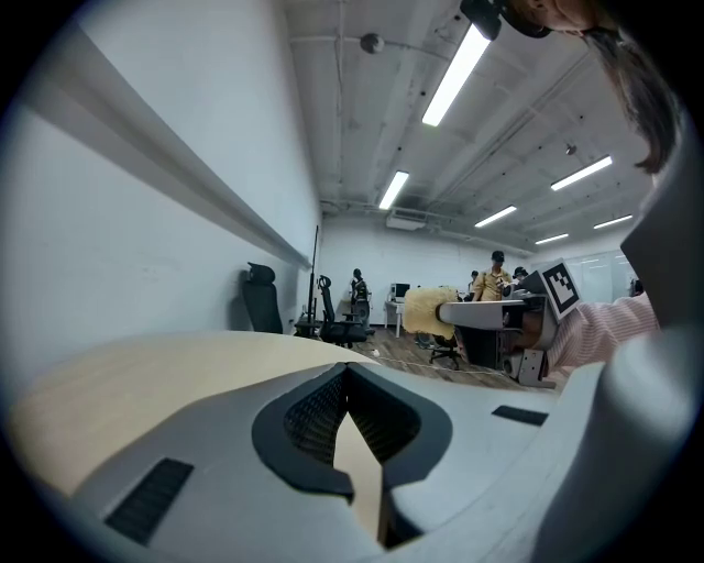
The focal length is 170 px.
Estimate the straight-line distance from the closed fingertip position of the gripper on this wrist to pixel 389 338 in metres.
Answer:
3.568

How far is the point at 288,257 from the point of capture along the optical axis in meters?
2.351

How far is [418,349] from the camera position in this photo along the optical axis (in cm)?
271.8

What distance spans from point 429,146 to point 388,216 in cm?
205.7

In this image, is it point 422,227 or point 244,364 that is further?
point 422,227

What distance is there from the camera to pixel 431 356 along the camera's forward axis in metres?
2.176

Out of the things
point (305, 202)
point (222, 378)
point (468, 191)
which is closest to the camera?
point (222, 378)

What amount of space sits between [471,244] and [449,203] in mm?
1715

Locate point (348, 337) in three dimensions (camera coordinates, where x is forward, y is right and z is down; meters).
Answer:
(1.912, -0.009, 0.679)

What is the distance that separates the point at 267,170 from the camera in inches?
42.27

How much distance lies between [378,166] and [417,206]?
181.7cm

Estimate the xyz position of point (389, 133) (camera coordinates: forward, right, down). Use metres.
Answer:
(2.041, 0.634, -2.266)

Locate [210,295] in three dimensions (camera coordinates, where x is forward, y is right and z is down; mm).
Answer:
(845, -844, 94)

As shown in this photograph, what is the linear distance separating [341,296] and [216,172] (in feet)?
12.400

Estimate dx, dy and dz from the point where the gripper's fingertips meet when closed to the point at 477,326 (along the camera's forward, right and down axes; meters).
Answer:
(0.042, 0.133, -0.003)

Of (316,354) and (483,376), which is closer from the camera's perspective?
(316,354)

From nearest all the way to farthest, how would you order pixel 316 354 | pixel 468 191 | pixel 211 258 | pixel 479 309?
pixel 479 309 → pixel 316 354 → pixel 211 258 → pixel 468 191

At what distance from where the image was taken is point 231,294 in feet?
3.508

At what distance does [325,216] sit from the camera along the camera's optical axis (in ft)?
14.420

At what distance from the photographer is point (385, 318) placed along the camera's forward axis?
420.3 centimetres

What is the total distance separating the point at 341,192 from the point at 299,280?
2.232 metres

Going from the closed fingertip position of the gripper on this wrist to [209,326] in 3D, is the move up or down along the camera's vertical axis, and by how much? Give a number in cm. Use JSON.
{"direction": "down", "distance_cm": 23.3}

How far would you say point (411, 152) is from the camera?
93.77 inches

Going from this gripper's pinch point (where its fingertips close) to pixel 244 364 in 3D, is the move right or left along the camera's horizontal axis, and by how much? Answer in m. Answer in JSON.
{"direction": "left", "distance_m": 0.336}

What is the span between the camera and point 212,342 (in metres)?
0.534

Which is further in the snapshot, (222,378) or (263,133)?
(263,133)

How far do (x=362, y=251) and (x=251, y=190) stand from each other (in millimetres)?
3605
